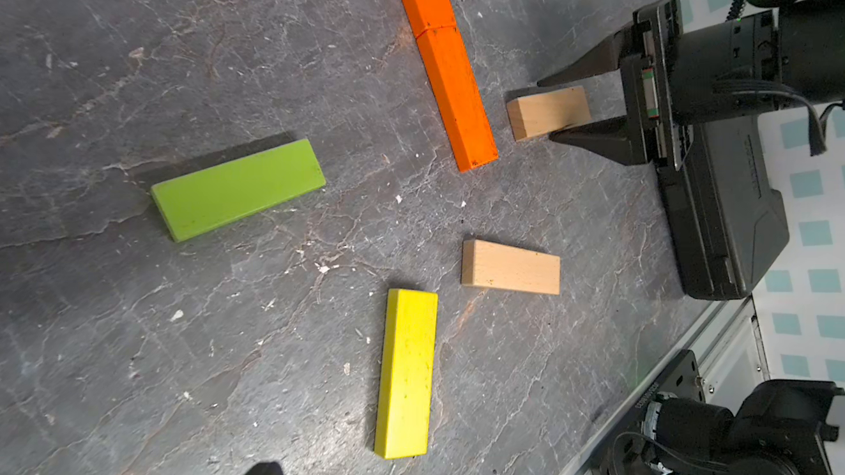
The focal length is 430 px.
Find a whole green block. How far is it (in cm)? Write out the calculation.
Position in the image: (238, 188)
Opposite edges: (162, 215), (316, 157)
Size in pixels = sqrt((316 - 162)^2 + (215 - 157)^2) = 165 px
True size ≈ 7.4 cm
Distance = focal length * true size / size in pixels = 430 * 7.4 / 165 = 19.3 cm
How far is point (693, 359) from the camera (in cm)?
46.8
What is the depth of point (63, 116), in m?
0.18
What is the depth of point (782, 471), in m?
0.31
